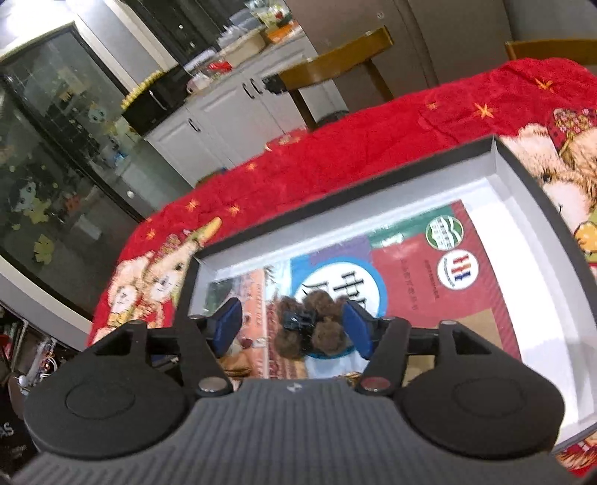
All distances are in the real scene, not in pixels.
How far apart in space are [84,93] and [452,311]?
2.313 metres

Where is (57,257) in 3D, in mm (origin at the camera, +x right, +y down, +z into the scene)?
(-1312, 113, 1119)

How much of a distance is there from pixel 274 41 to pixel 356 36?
26.01 inches

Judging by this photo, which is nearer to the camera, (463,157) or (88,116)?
(463,157)

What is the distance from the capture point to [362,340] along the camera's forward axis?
0.101 m

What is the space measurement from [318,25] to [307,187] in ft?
3.096

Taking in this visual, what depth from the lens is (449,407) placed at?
4.3 centimetres

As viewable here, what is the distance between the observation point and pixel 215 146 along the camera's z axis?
1.758m

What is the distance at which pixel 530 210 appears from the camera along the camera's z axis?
5.60 inches

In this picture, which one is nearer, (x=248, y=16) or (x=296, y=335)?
(x=296, y=335)

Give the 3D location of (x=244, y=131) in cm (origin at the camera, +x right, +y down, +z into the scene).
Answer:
(-31.6, -66.6, 165.6)

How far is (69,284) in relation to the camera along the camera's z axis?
3.769 feet

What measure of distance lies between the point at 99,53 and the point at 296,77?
6.269 ft

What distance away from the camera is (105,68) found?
1513 millimetres

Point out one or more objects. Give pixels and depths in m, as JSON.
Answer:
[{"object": "shallow black-rimmed box", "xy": [348, 218], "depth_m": 0.234}, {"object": "brown fuzzy hair clip", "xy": [317, 328], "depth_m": 0.167}]

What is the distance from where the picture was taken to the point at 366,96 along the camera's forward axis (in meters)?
1.091

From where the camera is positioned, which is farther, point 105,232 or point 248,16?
point 105,232

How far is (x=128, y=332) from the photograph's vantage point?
7.7 centimetres
